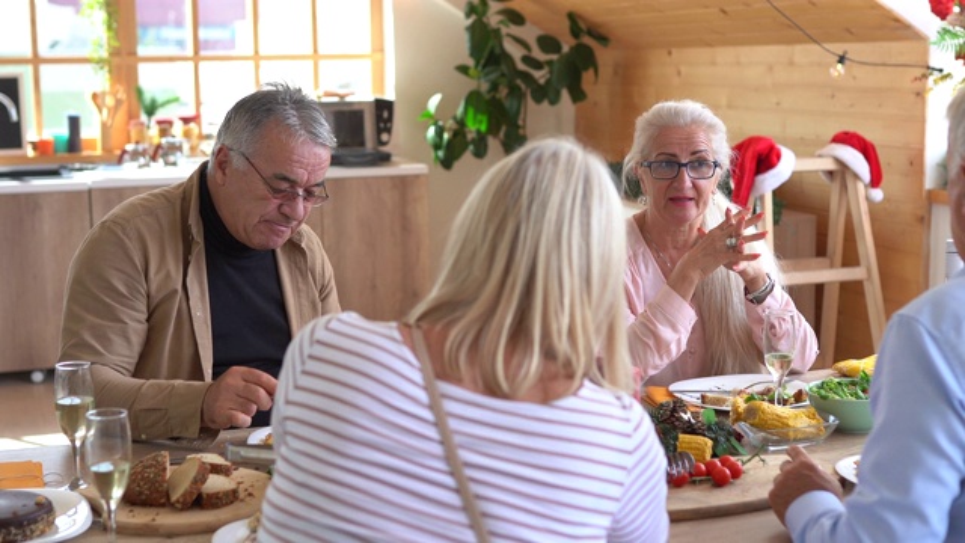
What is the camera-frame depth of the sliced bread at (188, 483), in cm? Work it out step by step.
Edges: (198, 457), (173, 508)
Real size across the line of sight ≈ 8.1 cm
Size in pixels = √((198 - 173)² + (508 - 457)²) = 57 px
Focal length ≈ 1330 px
Depth = focal length · real size / size in pixels = 1330 · 8.1 / 57 = 189.0 cm
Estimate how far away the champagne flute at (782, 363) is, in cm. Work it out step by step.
Edges: (780, 309), (780, 405)
Real size across the line of sight ≈ 16.8 cm
Size in pixels = 405 - 309 = 96 px
Depth = focal length · real size / size in pixels = 1330 · 16.8 / 96 = 232.8 cm
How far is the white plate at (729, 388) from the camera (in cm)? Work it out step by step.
Edges: (667, 390), (807, 389)
Real size across the line of sight ≈ 27.4 cm
Size in pixels = √((807 - 667)² + (390 - 389)²) = 140 px
Depth = focal length · real size / size in pixels = 1330 · 27.4 / 140 = 260.3 cm
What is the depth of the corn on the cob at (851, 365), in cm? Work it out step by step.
Edges: (831, 368), (876, 360)
Real size across the line of sight ≈ 8.9 cm
Size in pixels = √((876 - 831)² + (368 - 360)²) = 46 px
Depth = focal length · real size / size in pixels = 1330 · 8.9 / 46 = 257.3 cm
